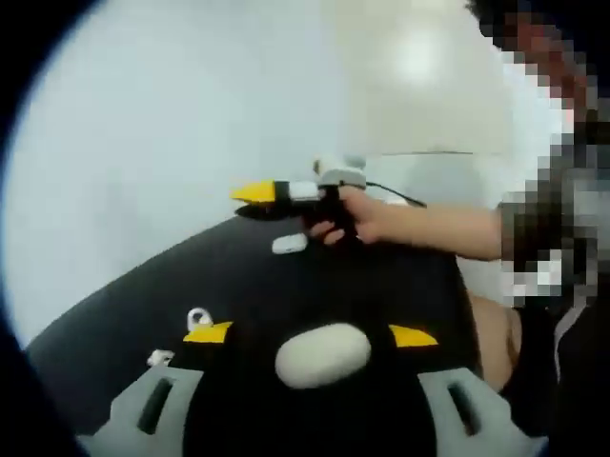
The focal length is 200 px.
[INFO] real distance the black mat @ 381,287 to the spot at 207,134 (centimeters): 75.6
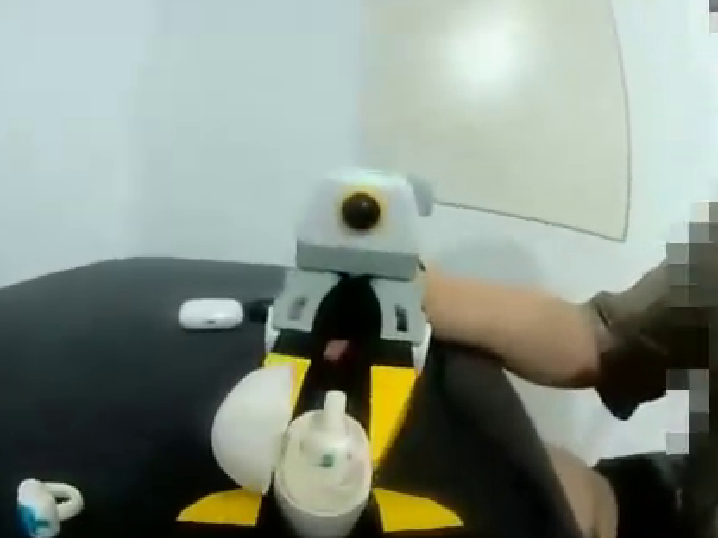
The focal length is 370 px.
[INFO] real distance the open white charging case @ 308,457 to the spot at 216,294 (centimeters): 37.4
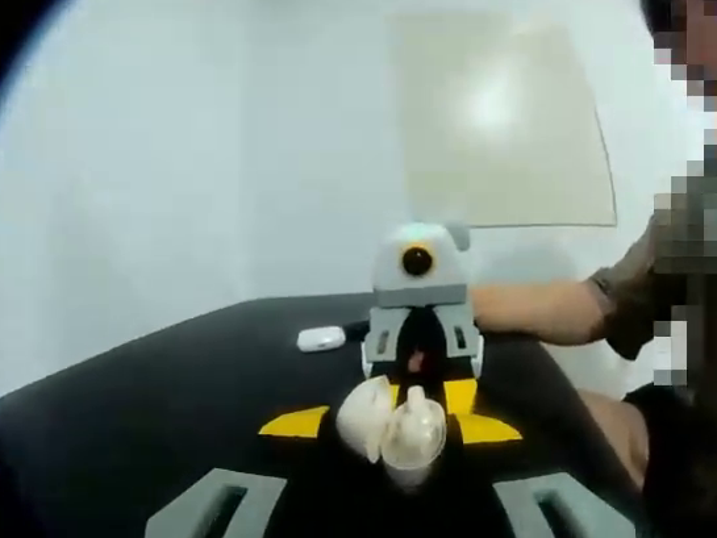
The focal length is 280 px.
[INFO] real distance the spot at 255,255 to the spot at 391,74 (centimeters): 66.4
